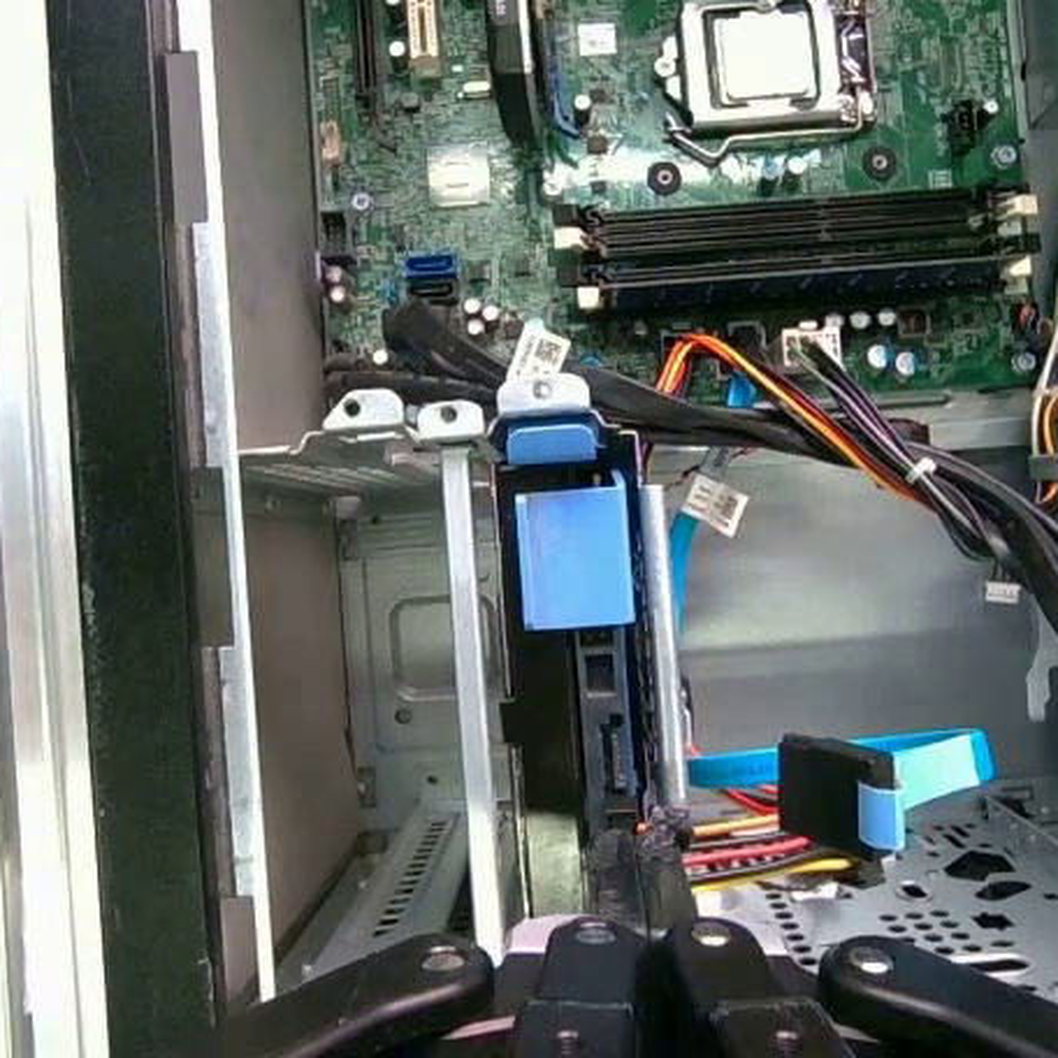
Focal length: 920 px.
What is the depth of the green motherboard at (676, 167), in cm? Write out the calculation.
Actual span ≈ 24.3 cm
Edges: (319, 167), (1019, 167)
Span in pixels = 1019 - 319 = 700 px
Depth = focal length · actual span / span in pixels = 920 · 24.3 / 700 = 31.9 cm
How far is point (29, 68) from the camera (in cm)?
33.9
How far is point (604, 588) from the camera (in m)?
0.174
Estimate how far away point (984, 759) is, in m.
0.151
